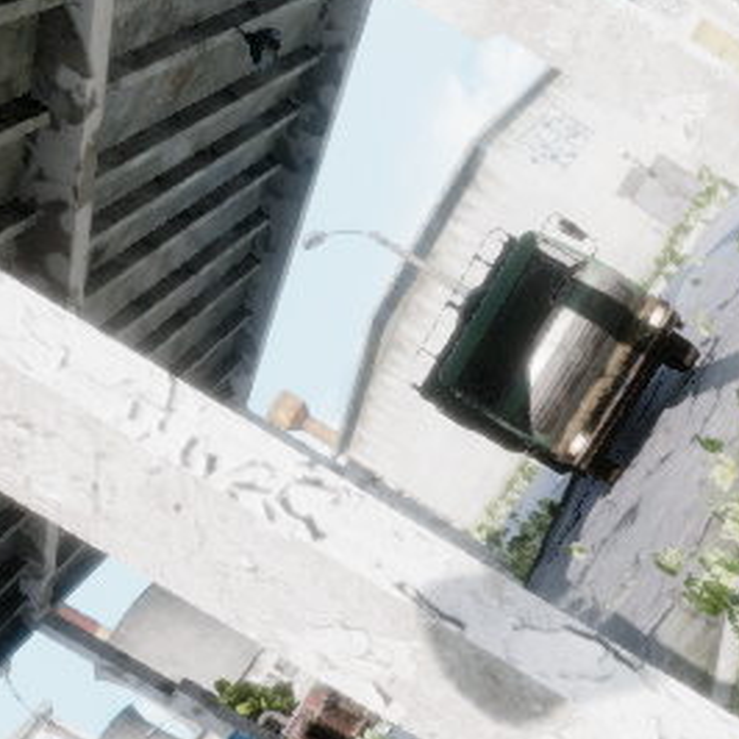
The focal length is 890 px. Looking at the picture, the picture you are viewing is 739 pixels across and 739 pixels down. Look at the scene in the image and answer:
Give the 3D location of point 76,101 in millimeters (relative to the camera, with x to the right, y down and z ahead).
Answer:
(-2824, -2484, 9954)

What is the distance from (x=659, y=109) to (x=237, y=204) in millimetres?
11030

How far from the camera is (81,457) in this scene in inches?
111

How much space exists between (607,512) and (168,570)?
12946 mm

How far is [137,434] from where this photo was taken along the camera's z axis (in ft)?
8.83

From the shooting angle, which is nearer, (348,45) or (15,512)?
(15,512)

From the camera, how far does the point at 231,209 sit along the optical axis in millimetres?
17335

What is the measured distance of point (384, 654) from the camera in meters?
2.71

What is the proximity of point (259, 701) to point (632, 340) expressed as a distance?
175 feet

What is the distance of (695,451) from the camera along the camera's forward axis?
11.5 meters

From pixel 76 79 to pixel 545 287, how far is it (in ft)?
28.5

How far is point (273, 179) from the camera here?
1792cm

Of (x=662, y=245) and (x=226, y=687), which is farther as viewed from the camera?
(x=226, y=687)

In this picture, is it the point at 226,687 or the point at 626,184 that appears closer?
the point at 626,184

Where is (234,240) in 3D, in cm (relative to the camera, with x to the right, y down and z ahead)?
(-234, -212, 1739)

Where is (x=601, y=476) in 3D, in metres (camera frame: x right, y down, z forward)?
(4.04, 1.89, 15.03)

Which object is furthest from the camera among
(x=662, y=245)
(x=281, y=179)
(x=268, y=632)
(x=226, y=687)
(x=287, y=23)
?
(x=226, y=687)

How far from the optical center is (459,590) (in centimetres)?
264

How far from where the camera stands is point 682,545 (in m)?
9.45

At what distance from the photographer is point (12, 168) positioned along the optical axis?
10.7 m

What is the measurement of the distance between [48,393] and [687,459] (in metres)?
10.4

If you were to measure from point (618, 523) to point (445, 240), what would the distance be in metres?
24.0

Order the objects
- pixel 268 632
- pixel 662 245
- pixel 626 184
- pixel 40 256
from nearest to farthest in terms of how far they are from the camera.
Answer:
pixel 268 632 < pixel 40 256 < pixel 662 245 < pixel 626 184
